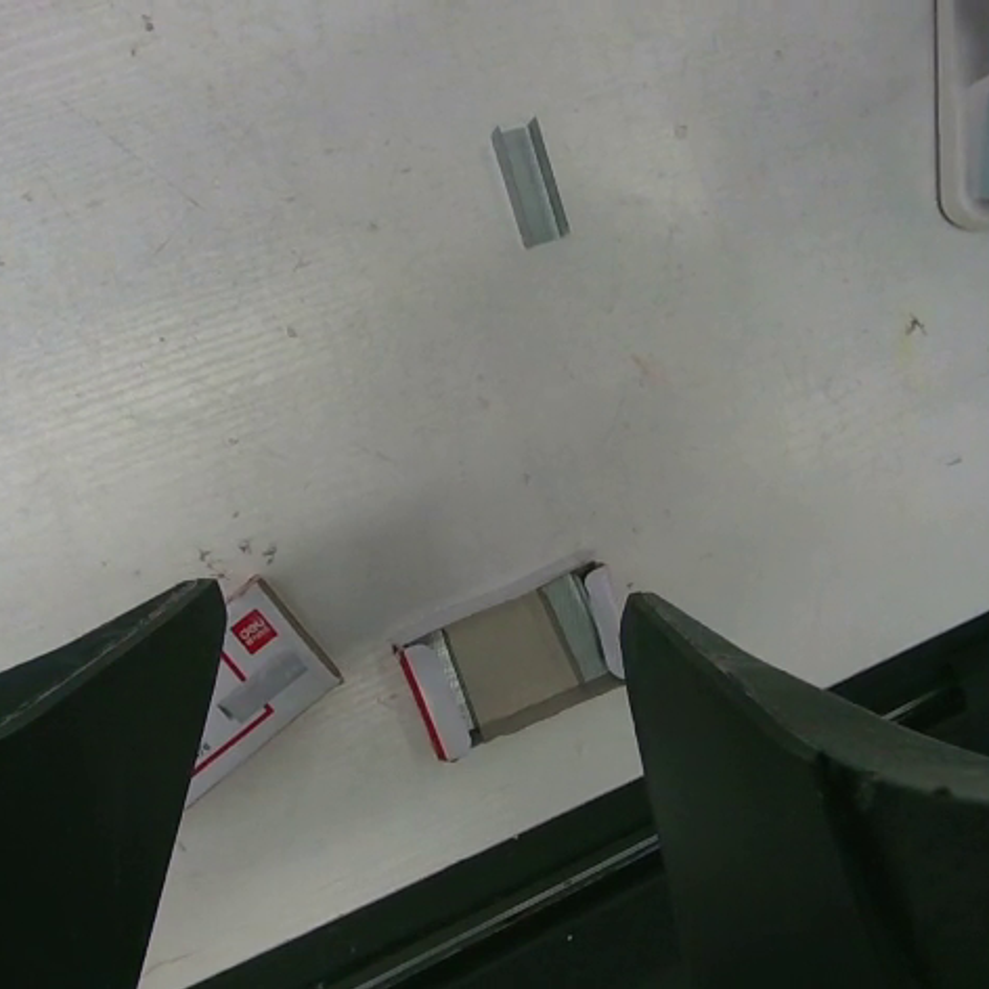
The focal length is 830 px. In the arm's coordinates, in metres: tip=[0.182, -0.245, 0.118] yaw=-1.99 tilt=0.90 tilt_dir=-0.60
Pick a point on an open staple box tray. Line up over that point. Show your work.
Open staple box tray: at (503, 667)
Spot straight below the gripper: (360, 565)
Offset right in the picture ≈ 0.043 m
Offset up in the picture ≈ -0.031 m
Picture right, in the arm's axes = (cos(yaw), sin(yaw)) = (cos(-1.99), sin(-1.99)) = (-0.407, -0.913)
Picture up, in the arm's axes = (-sin(yaw), cos(yaw)) = (0.913, -0.407)
Move = offset right * picture right + offset up * picture up = 0.043 * (-0.407, -0.913) + (-0.031) * (0.913, -0.407) = (-0.046, -0.027) m
New position = tip + move = (0.182, -0.245) + (-0.046, -0.027) = (0.136, -0.272) m
Distance to move = sqrt((-0.046)^2 + (-0.027)^2) = 0.053 m
Lined up to begin with (within 0.02 m)? 0.053 >= 0.02, so no
